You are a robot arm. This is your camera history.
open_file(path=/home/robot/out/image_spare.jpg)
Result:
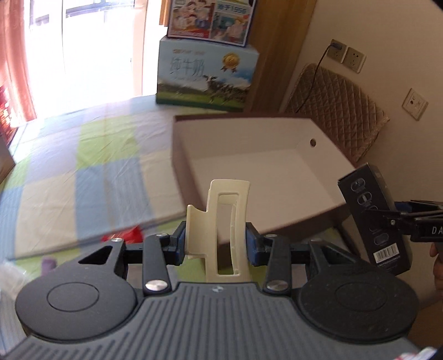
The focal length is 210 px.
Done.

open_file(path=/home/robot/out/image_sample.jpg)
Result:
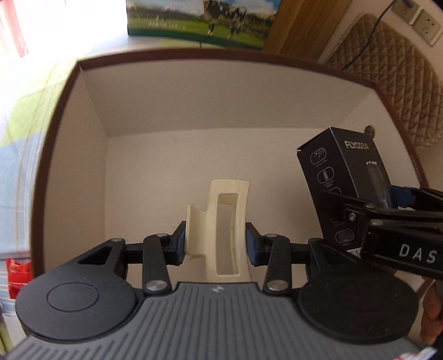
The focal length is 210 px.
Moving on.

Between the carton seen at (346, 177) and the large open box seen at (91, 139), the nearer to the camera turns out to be the carton.
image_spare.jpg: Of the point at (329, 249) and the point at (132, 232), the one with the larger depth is the point at (132, 232).
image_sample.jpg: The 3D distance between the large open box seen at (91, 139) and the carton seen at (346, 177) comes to 8.6 in.
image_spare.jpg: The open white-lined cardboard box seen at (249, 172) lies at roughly 18.2 in from the camera.
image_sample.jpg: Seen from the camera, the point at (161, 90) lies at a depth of 7.0 in.
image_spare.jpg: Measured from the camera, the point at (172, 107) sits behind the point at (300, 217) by 7.8 in.
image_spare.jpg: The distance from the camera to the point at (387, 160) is 23.2 in.
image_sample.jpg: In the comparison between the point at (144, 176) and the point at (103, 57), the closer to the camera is the point at (103, 57).
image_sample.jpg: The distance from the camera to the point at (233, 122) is 9.8 in.
